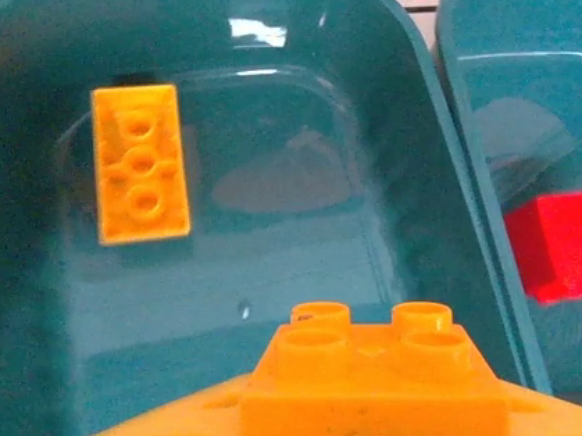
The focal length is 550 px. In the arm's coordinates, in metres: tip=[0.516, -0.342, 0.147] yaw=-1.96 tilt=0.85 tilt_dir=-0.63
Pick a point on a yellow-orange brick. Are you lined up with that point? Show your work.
Yellow-orange brick: pixel (372, 411)
Where the gripper would land if lowered vertically: (365, 405)
Offset right in the image: about -0.011 m
Offset up in the image: about 0.000 m
Image right, in the arm's axes = (cos(yaw), sin(yaw)) = (cos(-1.96), sin(-1.96)) = (-0.379, -0.925)
Image up, in the arm's axes = (-sin(yaw), cos(yaw)) = (0.925, -0.379)
Move = offset right * image right + offset up * image up = -0.011 * (-0.379, -0.925) + 0.000 * (0.925, -0.379) = (0.004, 0.010) m
New position = tip + move = (0.516, -0.342) + (0.004, 0.010) = (0.520, -0.332) m
Distance to move = sqrt(0.004^2 + 0.010^2) = 0.011 m
Lined up (within 0.02 m)? 0.011 < 0.02, so yes
